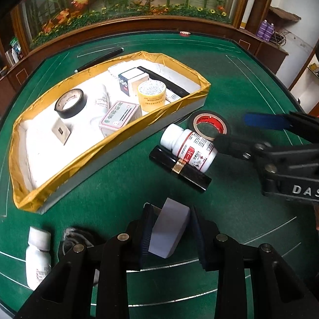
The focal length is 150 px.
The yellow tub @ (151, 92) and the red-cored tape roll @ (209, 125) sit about 9 centimeters from each other.
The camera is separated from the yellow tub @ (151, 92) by 19 centimeters.
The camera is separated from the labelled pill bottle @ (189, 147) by 15 centimeters.
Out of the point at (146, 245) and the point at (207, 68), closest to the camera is the point at (146, 245).
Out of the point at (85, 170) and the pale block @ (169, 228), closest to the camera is the pale block @ (169, 228).
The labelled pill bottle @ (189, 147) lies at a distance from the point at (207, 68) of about 26 centimeters.
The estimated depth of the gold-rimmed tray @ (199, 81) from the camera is 20 centimeters.
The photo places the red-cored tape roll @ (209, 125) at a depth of 21 centimeters.
